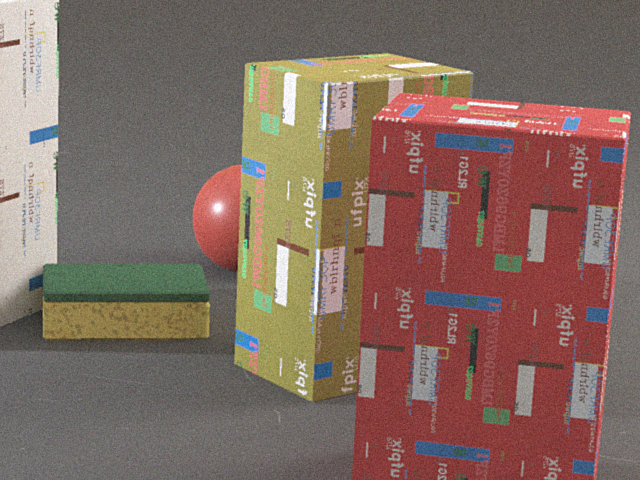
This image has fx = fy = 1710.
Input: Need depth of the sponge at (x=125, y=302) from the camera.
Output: Roughly 89.5 cm.
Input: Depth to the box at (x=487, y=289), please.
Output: Roughly 67.6 cm.
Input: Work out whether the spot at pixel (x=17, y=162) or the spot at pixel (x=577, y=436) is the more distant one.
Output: The spot at pixel (x=17, y=162).
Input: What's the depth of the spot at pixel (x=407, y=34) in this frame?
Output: Roughly 213.0 cm.
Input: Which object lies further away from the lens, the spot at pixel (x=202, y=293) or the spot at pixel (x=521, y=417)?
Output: The spot at pixel (x=202, y=293).
